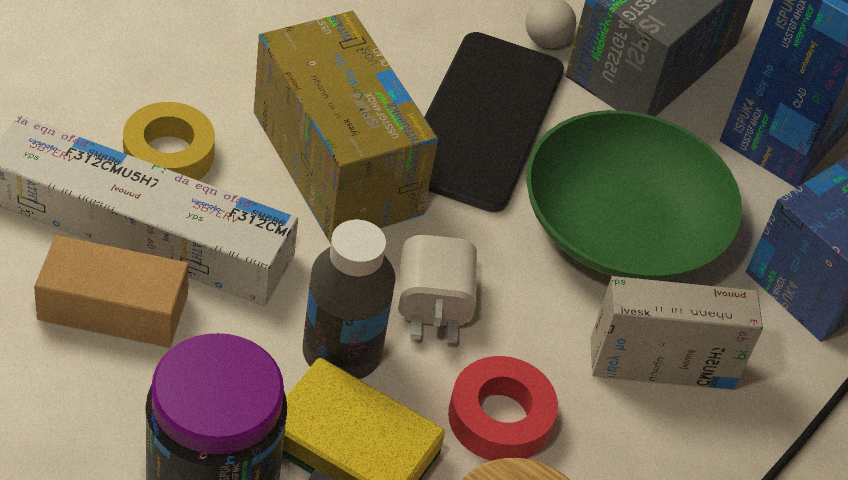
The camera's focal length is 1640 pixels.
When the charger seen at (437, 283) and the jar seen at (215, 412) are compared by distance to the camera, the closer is the jar.
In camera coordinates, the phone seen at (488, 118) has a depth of 111 cm.
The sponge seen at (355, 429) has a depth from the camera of 92 cm.
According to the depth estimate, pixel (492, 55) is 115 cm from the camera.
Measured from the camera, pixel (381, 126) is 100 cm away.
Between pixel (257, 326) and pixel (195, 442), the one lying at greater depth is pixel (257, 326).
